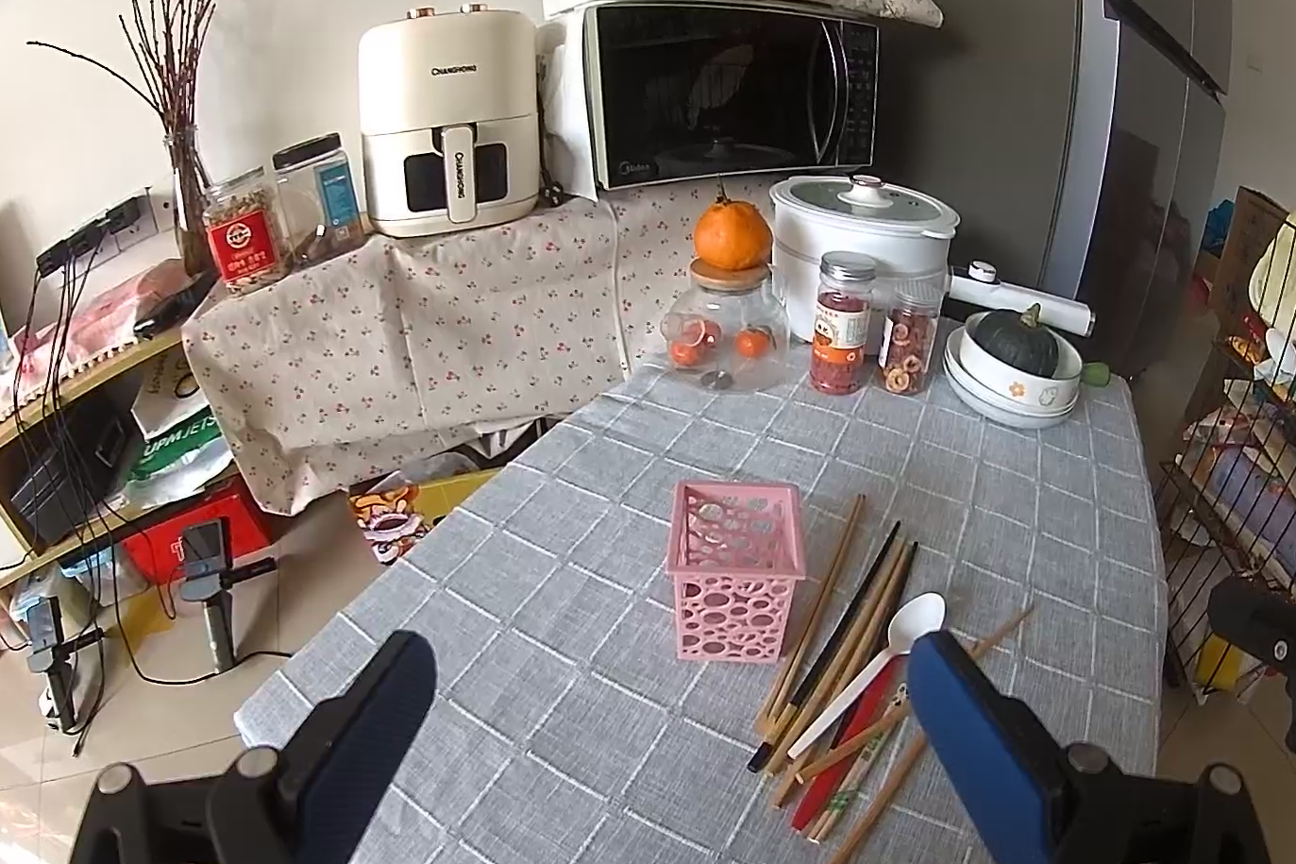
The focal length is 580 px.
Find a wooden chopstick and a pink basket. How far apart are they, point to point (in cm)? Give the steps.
Wooden chopstick: at (776, 701), depth: about 34.6 cm
Pink basket: at (713, 607), depth: about 33.4 cm
Gap in the image plane: about 7.9 cm
Depth gap = 34.6 - 33.4 = 1.2 cm
Straight-line distance = sqrt(gap in the image plane^2 + depth gap^2) = sqrt(7.9^2 + 1.2^2) = 8.0 cm
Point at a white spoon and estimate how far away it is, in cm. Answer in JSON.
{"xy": [922, 616], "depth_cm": 37.5}
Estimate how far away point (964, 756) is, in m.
0.082
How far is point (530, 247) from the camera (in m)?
0.682
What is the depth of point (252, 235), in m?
0.514
